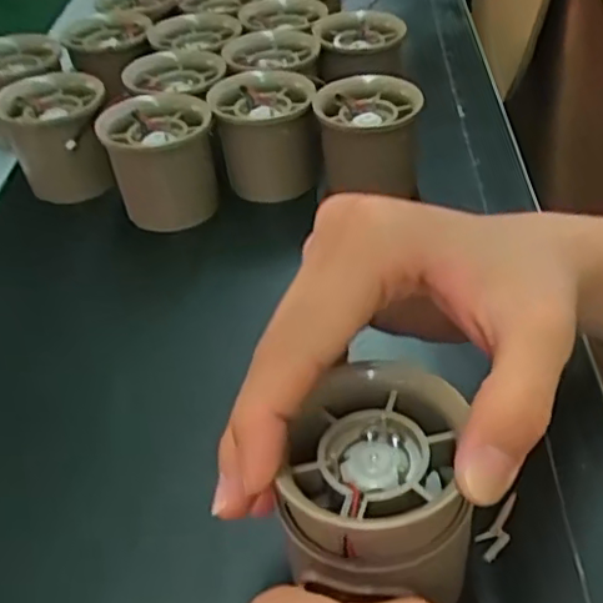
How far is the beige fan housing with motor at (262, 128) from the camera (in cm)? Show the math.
Edge pixels: (264, 70), (264, 203)
Physical size ≈ 7.3 cm
Apparent size = 203 − 70 = 133 px
Focal length ≈ 750 px
Distance from the camera = focal length × physical size ÷ apparent size = 750 × 7.3 ÷ 133 = 41.2 cm
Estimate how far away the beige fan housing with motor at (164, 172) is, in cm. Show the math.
Edge pixels: (160, 93), (159, 233)
Physical size ≈ 7.4 cm
Apparent size = √((160 − 159)² + (233 − 93)²) = 140 px
Distance from the camera = focal length × physical size ÷ apparent size = 750 × 7.4 ÷ 140 = 39.6 cm
